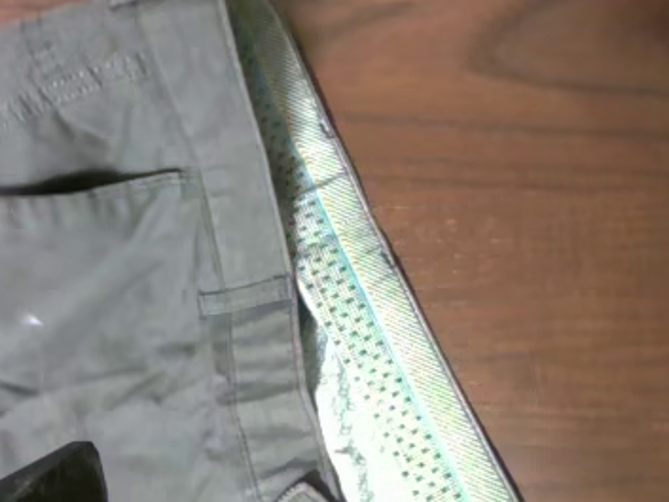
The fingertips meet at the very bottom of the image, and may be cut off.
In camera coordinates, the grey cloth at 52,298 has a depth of three hundred twenty-two millimetres.
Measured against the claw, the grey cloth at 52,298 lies left.
